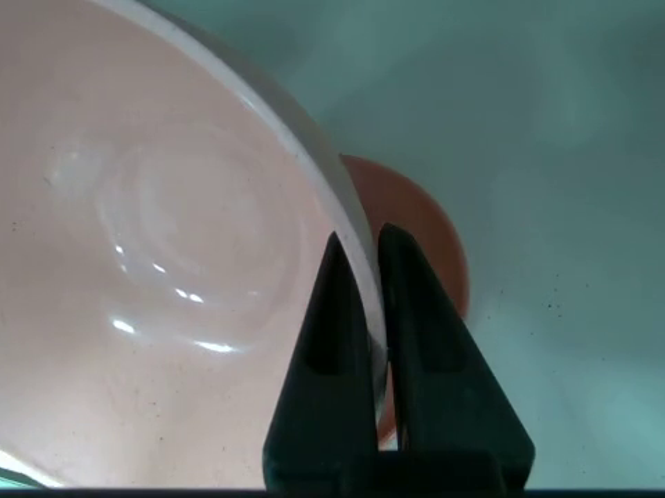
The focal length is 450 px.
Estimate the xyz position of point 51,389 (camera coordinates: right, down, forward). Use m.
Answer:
(-0.093, 0.047, 0.153)

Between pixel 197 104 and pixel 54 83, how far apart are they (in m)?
0.041

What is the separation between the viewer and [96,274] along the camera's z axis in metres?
0.162

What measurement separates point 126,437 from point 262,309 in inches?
2.44

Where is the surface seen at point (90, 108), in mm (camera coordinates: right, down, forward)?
(-71, -42, 137)

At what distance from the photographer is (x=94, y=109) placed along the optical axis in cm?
13.7

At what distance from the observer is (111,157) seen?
147 millimetres

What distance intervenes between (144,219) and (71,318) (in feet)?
0.144

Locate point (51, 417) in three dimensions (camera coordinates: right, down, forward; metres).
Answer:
(-0.092, 0.056, 0.151)

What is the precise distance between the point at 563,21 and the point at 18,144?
0.283m

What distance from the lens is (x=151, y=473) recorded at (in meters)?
0.150

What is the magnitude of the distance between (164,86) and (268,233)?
5.1 centimetres

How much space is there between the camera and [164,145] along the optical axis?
0.142 metres

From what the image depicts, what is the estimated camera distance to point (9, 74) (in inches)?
4.96

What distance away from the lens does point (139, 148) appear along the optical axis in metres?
0.145

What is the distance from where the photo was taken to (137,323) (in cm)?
16.4

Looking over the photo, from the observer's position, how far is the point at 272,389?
0.492 feet

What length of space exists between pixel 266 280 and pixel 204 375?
0.042 meters
